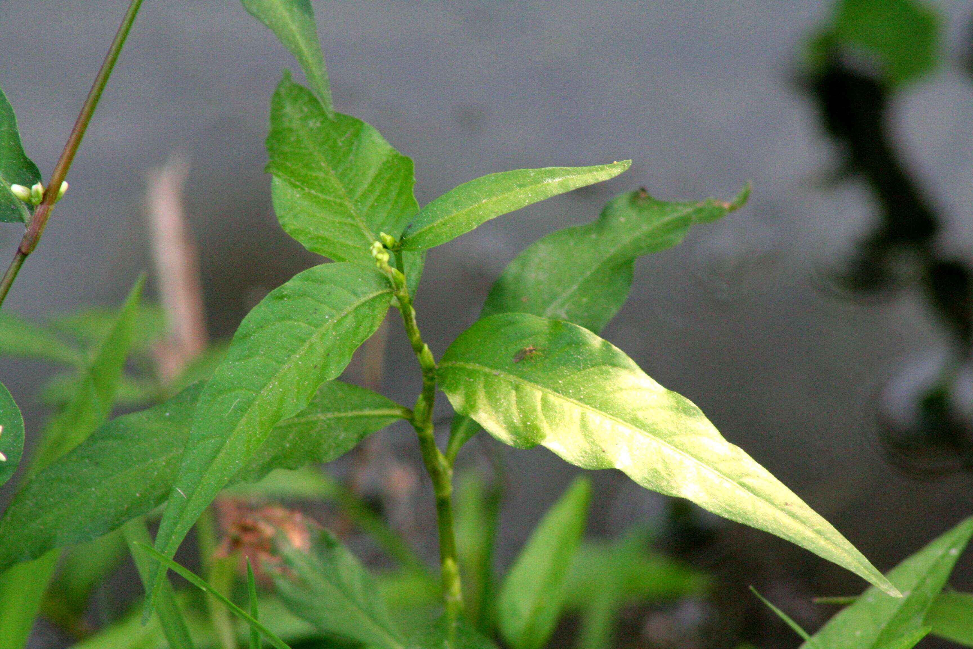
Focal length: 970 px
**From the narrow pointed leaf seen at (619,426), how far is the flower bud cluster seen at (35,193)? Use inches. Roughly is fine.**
4 in

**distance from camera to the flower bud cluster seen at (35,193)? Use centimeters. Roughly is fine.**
16 cm

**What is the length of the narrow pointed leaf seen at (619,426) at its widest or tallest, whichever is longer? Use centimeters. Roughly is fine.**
8 cm

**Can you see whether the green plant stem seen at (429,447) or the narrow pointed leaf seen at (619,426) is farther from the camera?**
the green plant stem

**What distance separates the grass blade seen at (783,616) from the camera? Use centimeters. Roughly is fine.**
17 cm

